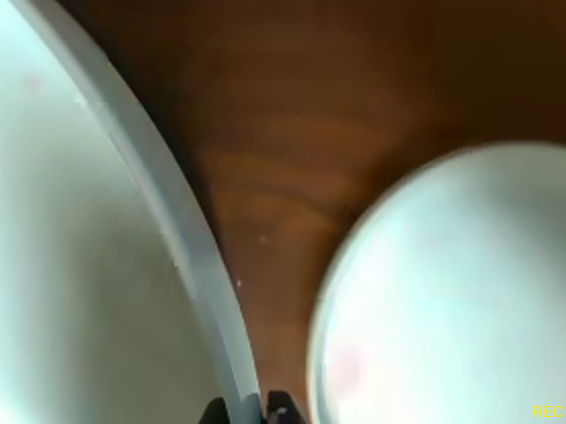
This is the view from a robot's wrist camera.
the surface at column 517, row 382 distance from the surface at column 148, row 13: 22.8 centimetres.
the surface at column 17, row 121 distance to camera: 13.3 centimetres.
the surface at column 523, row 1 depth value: 31.7 centimetres.
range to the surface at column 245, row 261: 29.1 centimetres.
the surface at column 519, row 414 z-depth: 29.4 centimetres.
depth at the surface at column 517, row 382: 29.4 centimetres.
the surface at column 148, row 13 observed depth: 29.4 centimetres.
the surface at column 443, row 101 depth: 30.9 centimetres.
